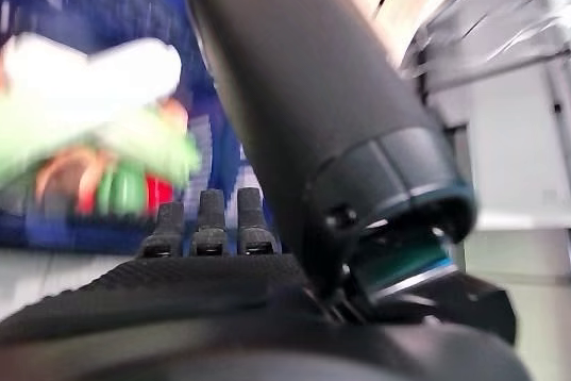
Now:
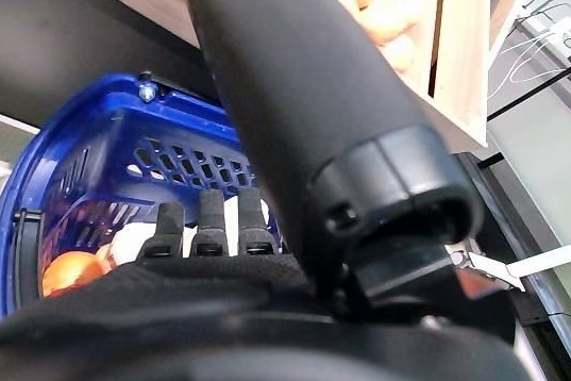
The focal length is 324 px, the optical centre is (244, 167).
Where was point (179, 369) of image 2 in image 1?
on the gripper
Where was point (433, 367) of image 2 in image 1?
on the gripper
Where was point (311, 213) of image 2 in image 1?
on the gripper
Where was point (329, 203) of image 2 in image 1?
on the gripper
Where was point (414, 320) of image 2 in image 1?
on the gripper
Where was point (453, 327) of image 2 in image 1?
on the gripper
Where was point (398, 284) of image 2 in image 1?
on the gripper
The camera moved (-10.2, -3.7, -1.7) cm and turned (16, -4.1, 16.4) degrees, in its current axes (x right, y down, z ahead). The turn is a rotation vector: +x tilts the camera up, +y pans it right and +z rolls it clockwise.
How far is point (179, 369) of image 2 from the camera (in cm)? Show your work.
Same point in image 1: it moves with the camera, so can't triangulate
Estimated depth ≈ 4.7 cm
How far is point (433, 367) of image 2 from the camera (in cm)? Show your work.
Same point in image 1: it moves with the camera, so can't triangulate
Estimated depth ≈ 4.7 cm
